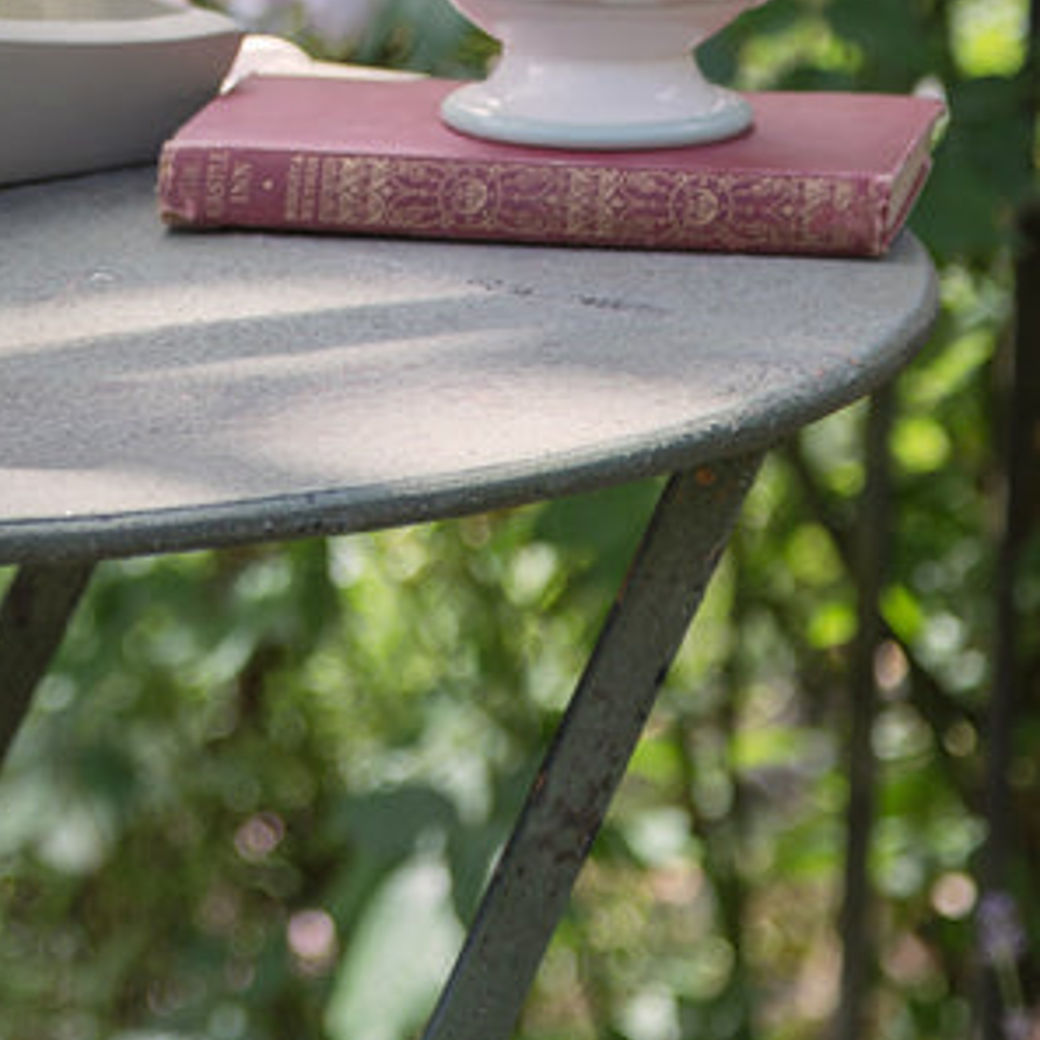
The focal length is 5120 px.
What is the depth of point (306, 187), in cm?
122.3
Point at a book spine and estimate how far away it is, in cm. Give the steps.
Pixel: (530, 201)
Endpoints: (159, 187), (901, 215)
Size in pixels = sqrt((901 - 159)^2 + (215 - 187)^2) = 743 px
True size ≈ 17.5 cm
Depth = focal length * true size / size in pixels = 5120 * 17.5 / 743 = 120.6 cm
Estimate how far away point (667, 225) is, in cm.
119.7
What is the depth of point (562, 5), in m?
1.231
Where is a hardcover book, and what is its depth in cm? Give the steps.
Pixel: (544, 187)
Endpoints: (159, 166), (922, 180)
Size in pixels = sqrt((922 - 159)^2 + (180 - 166)^2) = 763 px
True size ≈ 18.1 cm
Depth = focal length * true size / size in pixels = 5120 * 18.1 / 763 = 121.5 cm
